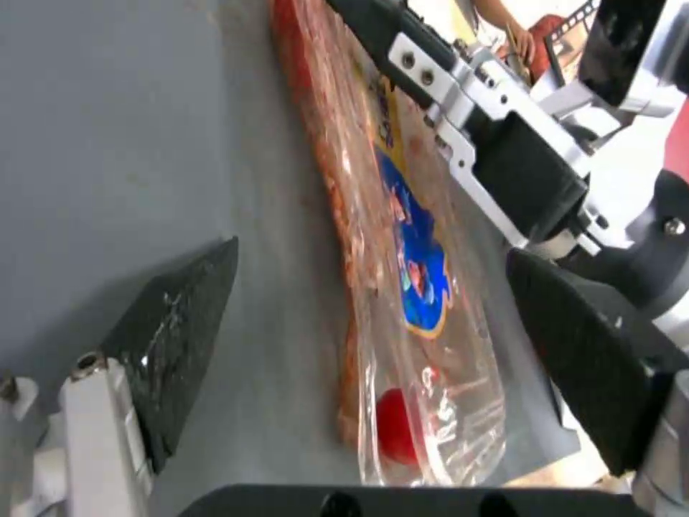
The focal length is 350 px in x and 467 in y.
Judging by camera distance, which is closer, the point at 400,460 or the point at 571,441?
the point at 400,460

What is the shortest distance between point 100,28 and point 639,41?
0.189 meters

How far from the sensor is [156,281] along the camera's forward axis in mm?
97

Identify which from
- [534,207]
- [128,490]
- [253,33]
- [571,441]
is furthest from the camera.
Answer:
[571,441]

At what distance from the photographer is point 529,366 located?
0.325m

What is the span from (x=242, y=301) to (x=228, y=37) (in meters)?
0.096

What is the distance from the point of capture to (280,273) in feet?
0.468

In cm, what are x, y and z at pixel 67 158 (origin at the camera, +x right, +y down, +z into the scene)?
(-7.8, -2.1, 9.7)

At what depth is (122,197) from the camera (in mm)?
105

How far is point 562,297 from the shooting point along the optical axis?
97mm

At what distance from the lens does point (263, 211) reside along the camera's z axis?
14.6 centimetres

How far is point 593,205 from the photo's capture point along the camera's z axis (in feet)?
0.453

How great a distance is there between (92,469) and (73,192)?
0.062 m

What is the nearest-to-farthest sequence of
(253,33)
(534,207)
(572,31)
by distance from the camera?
(534,207) < (253,33) < (572,31)

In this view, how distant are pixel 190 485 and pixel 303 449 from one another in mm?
41

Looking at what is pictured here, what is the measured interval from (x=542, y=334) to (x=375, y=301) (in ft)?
0.176

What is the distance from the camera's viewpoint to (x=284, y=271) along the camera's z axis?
14.4cm

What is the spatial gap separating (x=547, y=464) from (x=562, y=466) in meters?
0.042

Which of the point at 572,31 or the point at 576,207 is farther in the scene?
the point at 572,31

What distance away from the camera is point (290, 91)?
7.20 inches

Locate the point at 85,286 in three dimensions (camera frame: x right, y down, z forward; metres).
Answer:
(-0.068, 0.005, 0.091)

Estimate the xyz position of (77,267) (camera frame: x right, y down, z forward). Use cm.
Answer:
(-7.1, 0.1, 9.1)
